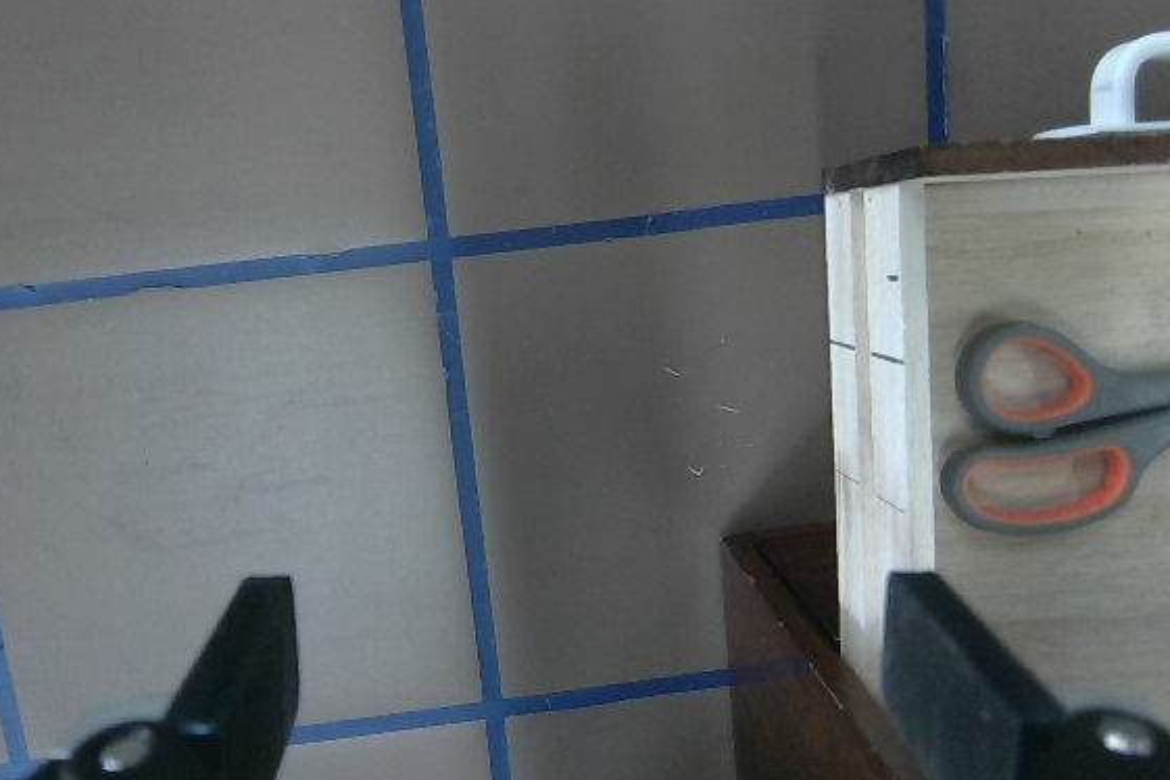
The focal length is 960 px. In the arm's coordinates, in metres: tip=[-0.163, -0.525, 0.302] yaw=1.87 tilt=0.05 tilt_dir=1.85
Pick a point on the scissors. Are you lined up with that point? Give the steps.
Scissors: at (1093, 420)
Spot straight below the gripper: (503, 370)
Error right in the picture ≈ 0.212 m
Error up in the picture ≈ -0.004 m
Picture right, in the arm's axes = (cos(yaw), sin(yaw)) = (cos(1.87), sin(1.87)) = (-0.295, 0.956)
Picture up, in the arm's axes = (-sin(yaw), cos(yaw)) = (-0.956, -0.295)
Move = error right · picture right + error up · picture up = 0.212 · (-0.295, 0.956) + (-0.004) · (-0.956, -0.295) = (-0.059, 0.204) m
New position = tip + move = (-0.163, -0.525) + (-0.059, 0.204) = (-0.222, -0.321) m
Distance to move = √((-0.059)² + 0.204²) = 0.212 m
Lined up (within 0.02 m)? 0.212 ≥ 0.02, so no
